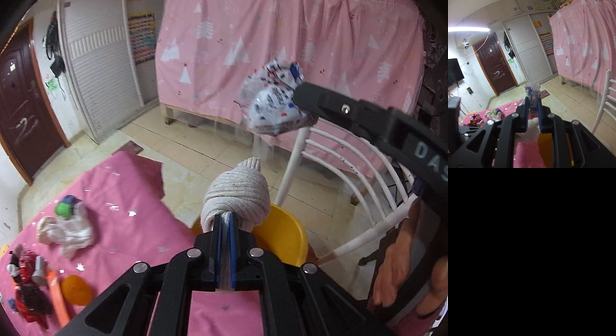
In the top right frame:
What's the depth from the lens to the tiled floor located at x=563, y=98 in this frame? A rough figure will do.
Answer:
It's 1.4 m away.
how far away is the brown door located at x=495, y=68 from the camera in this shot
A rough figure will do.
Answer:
2.4 m, roughly.
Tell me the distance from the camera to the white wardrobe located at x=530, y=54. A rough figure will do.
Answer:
Around 2.0 m.
